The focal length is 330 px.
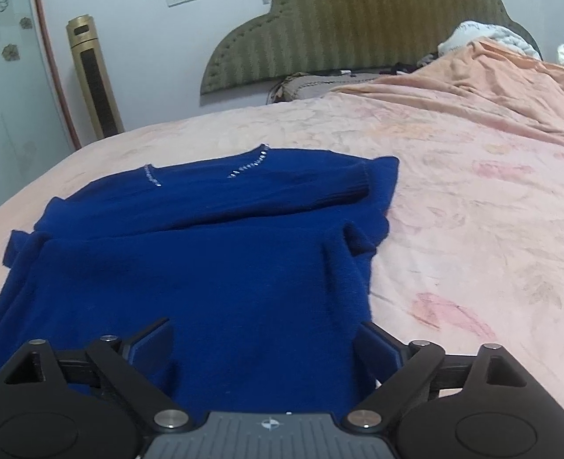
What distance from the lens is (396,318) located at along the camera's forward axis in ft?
0.613

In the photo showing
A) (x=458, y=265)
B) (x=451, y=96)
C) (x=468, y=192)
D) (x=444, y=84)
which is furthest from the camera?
(x=444, y=84)

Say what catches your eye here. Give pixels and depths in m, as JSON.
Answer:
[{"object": "pale pink bedspread", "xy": [471, 224], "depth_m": 0.248}, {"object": "gold tower fan", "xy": [95, 77], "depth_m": 1.138}, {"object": "headboard", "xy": [361, 25], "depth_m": 1.350}, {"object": "sweater", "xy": [202, 259], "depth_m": 0.251}]

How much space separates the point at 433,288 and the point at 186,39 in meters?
1.576

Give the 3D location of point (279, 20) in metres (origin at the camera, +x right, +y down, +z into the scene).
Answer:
(-0.002, -0.978, 1.314)

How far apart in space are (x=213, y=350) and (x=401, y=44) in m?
1.728

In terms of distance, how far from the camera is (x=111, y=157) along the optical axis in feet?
2.094

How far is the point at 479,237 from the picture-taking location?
0.232 m

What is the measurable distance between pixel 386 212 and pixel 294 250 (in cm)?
10.0

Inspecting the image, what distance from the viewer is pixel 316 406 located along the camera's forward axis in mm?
143

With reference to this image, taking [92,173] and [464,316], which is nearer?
[464,316]

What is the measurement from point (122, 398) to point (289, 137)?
490mm

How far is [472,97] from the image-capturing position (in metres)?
0.536

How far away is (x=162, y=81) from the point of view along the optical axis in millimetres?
1420

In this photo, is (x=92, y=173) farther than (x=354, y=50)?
No

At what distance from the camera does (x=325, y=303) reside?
198 mm

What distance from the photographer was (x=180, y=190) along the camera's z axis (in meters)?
0.385

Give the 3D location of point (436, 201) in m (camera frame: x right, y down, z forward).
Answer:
(0.147, -0.028, 0.288)
